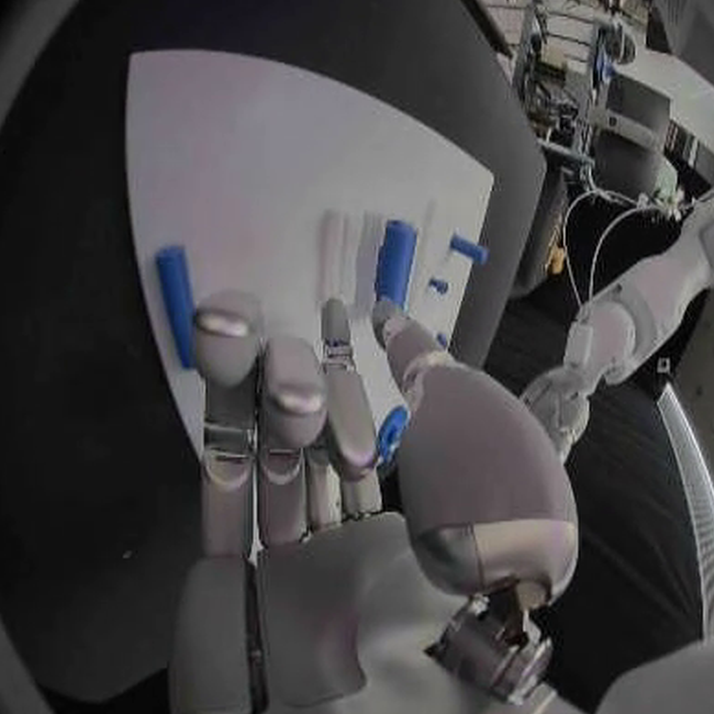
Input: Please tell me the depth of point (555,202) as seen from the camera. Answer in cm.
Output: 97.9
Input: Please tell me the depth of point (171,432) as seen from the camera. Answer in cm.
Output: 13.3
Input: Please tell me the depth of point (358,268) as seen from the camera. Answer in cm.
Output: 18.6
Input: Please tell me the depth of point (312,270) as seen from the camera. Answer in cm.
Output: 15.9
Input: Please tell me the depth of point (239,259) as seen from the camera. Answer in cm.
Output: 12.3
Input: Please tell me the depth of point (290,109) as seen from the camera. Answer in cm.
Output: 10.3
